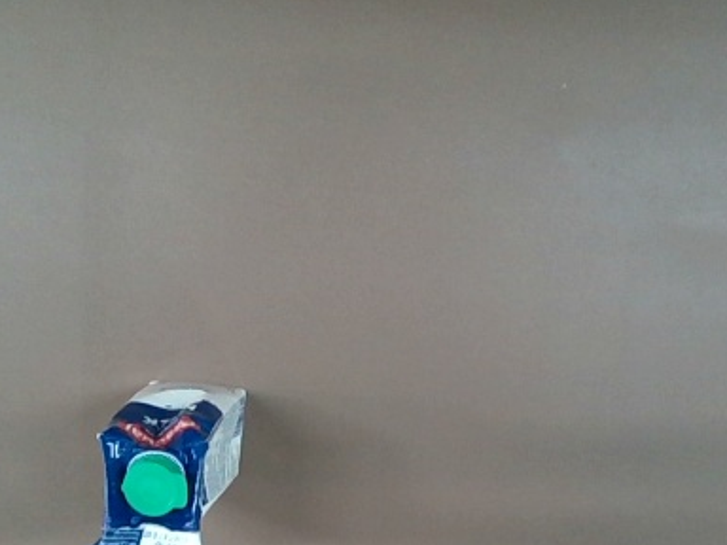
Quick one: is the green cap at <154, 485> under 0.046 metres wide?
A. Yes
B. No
A
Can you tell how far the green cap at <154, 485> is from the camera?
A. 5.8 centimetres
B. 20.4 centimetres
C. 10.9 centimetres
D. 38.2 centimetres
D
